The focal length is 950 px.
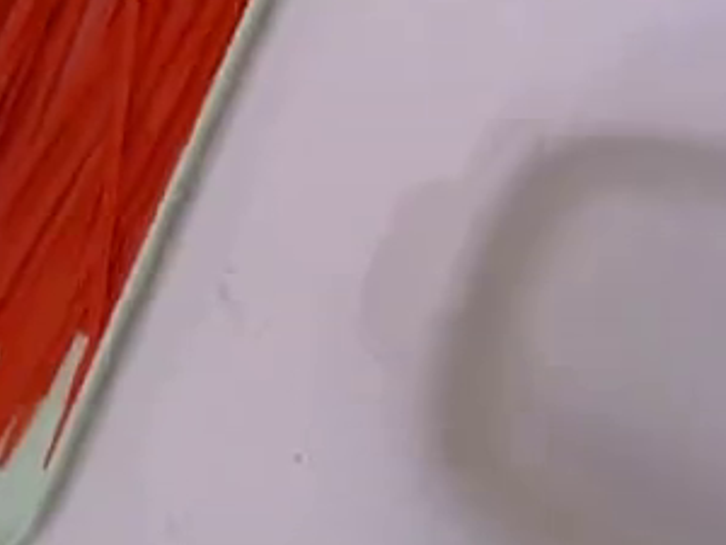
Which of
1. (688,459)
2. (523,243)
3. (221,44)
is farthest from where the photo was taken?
(221,44)

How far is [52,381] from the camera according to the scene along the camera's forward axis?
0.353 metres

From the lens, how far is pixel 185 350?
346 mm

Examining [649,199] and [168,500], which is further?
[168,500]

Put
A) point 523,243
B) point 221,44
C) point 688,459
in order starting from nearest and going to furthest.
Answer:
point 688,459 → point 523,243 → point 221,44

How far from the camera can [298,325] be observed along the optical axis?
338 millimetres

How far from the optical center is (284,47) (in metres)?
0.355

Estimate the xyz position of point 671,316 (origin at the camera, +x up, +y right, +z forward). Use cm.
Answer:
(-1.3, 9.8, 30.8)

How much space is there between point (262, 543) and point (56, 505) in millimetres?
80

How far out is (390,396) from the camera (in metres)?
0.327

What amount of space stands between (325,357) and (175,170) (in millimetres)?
89

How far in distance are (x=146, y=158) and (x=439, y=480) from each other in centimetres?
15.8

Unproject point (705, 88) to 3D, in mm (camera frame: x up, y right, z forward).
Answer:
(62, 114, 318)

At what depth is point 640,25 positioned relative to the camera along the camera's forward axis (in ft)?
1.071

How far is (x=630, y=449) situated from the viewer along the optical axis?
0.305 m

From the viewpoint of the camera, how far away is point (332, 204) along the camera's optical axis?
0.342 meters

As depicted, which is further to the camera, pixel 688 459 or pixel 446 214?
pixel 446 214

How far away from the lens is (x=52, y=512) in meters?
0.348

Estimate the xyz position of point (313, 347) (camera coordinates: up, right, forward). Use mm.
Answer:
(-26, -18, 336)

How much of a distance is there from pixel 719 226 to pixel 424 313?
100 millimetres

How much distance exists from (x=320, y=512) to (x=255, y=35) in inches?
6.95

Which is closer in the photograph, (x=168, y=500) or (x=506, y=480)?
(x=506, y=480)

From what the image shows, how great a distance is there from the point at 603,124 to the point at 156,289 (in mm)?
171
